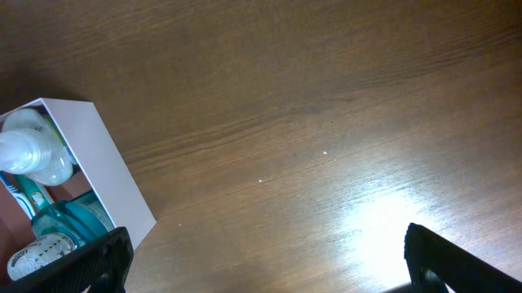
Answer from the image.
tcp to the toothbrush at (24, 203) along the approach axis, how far approximately 202 mm
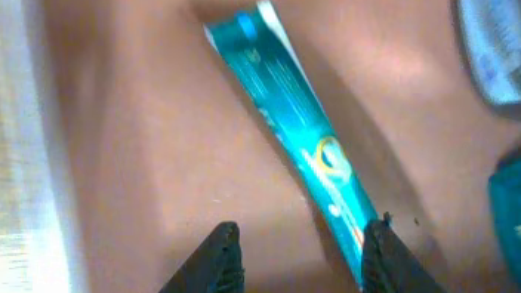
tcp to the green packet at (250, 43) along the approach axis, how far approximately 119 mm
